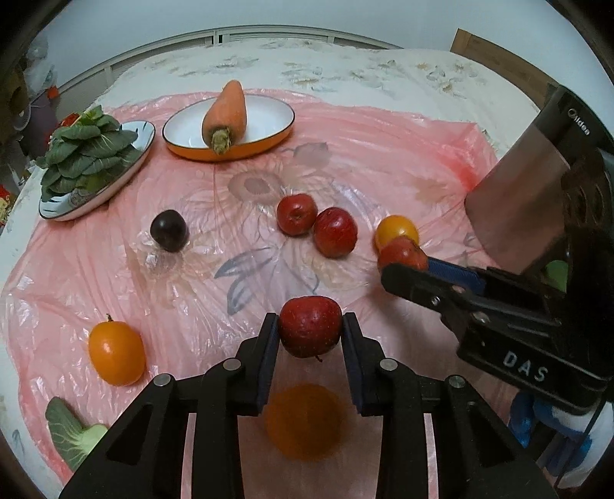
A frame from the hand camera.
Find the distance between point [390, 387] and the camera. 6.8cm.
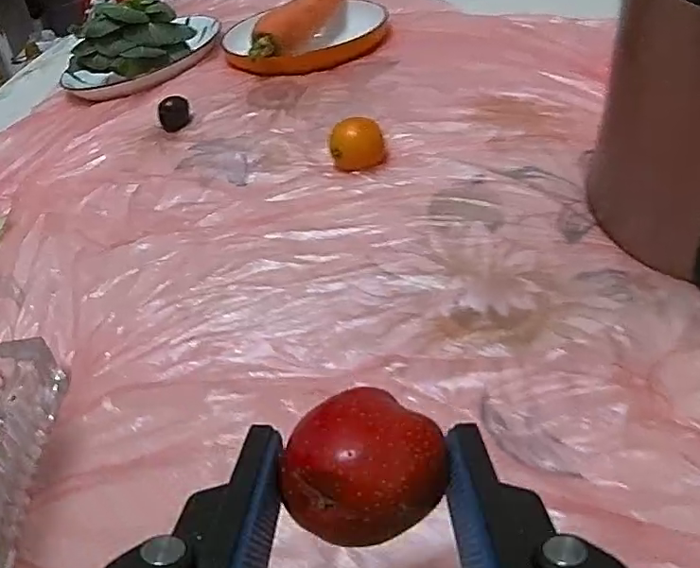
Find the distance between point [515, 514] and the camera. 8.3cm.
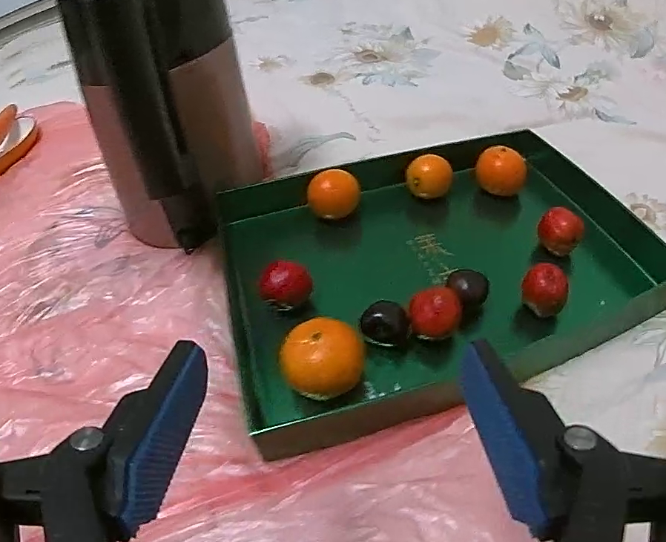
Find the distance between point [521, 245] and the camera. 32.7cm.
